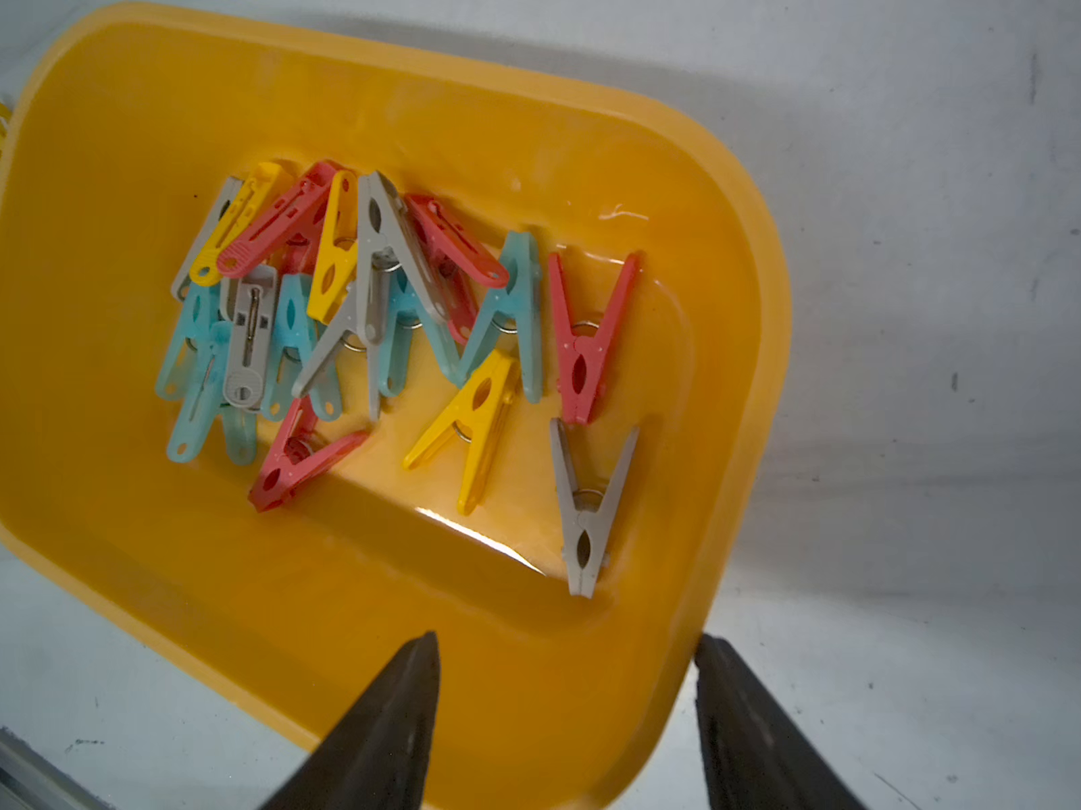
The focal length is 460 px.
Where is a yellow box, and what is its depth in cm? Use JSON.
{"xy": [282, 600], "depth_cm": 15.3}
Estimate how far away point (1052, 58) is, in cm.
13.2
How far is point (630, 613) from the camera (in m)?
0.153
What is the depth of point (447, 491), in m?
0.177
